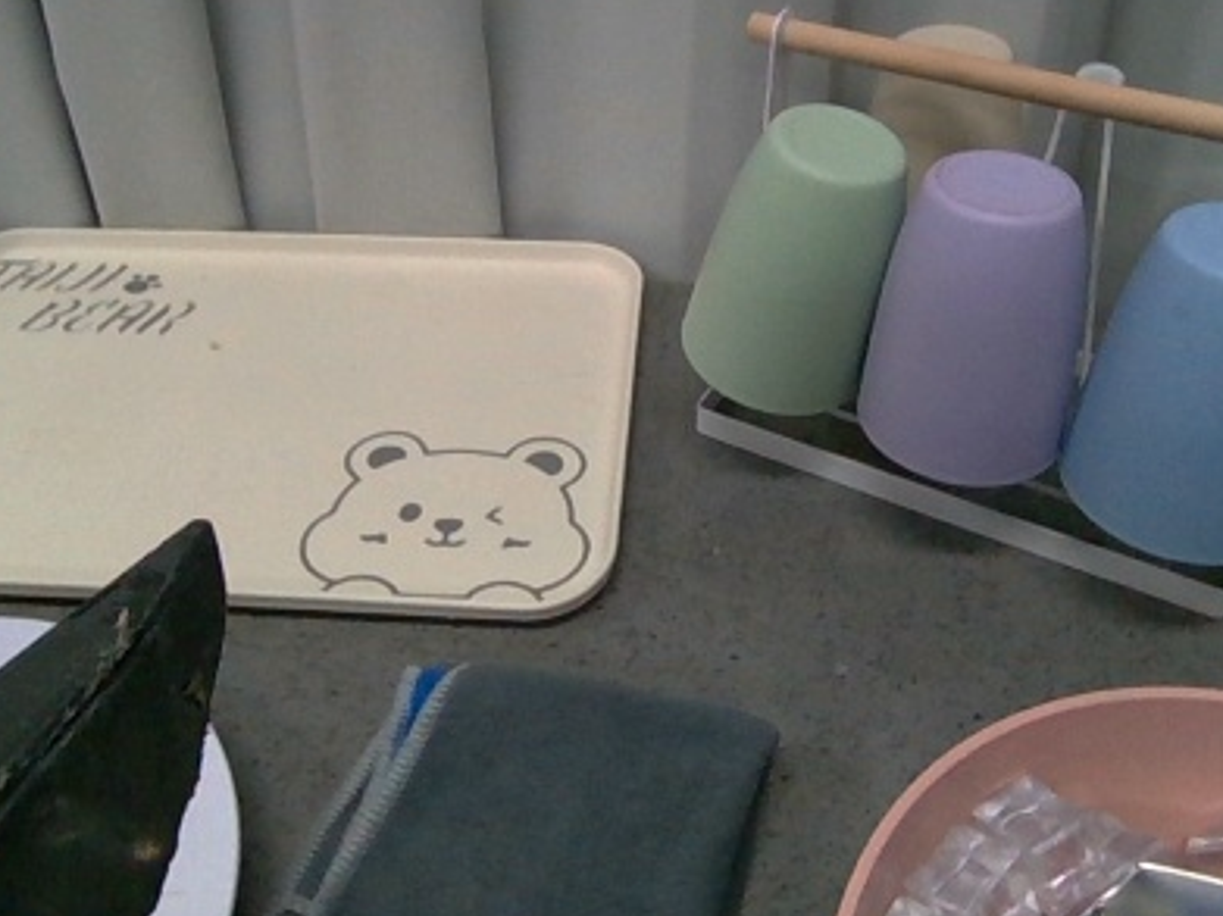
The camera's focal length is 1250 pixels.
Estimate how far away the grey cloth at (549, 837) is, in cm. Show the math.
Actual span ≈ 12.8 cm
Opposite edges: (323, 837), (745, 837)
Apparent span = 745 − 323 = 422 px
Distance = focal length × actual span ÷ apparent span = 1250 × 12.8 ÷ 422 = 37.9 cm
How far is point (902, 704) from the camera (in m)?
0.44
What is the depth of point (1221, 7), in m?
0.60
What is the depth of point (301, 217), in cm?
70.7
